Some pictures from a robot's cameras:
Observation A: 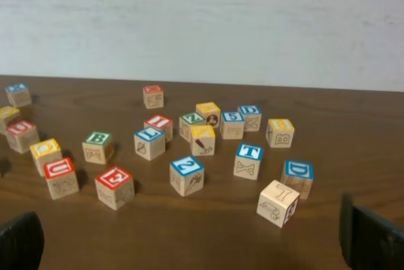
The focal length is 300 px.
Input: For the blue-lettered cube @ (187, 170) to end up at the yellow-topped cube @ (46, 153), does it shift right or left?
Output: left
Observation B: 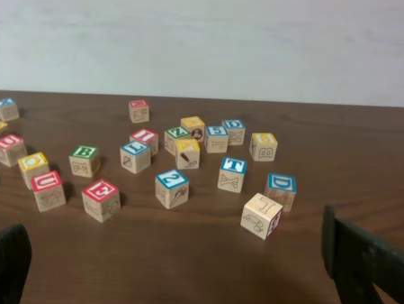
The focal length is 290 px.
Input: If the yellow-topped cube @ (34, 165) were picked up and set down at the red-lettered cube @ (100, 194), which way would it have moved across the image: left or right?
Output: right
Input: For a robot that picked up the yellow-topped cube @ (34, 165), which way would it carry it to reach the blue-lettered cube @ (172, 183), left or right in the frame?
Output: right
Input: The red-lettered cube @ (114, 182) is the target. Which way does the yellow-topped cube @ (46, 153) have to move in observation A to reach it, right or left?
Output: right
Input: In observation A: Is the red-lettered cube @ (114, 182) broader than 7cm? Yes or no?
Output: no
